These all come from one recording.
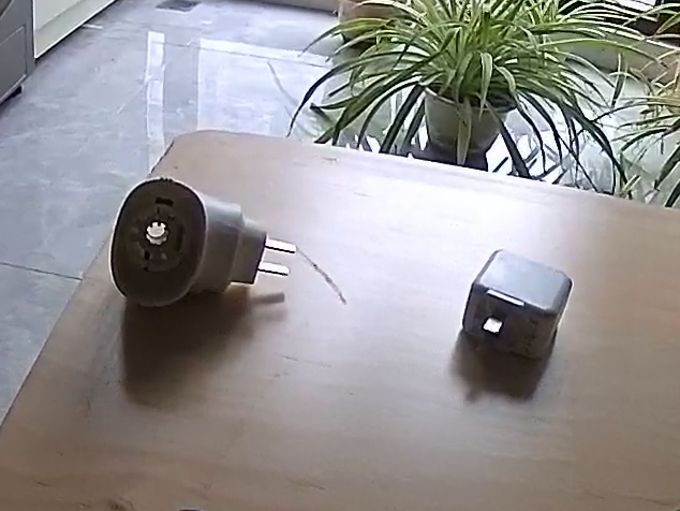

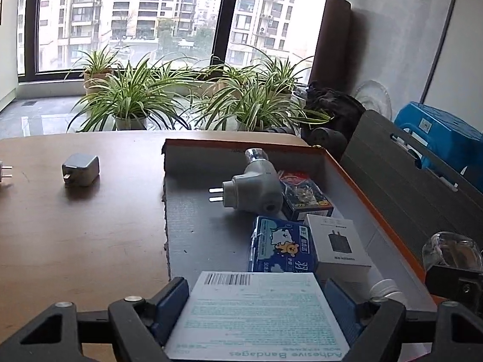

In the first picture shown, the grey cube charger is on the right.
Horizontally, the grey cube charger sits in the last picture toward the left.
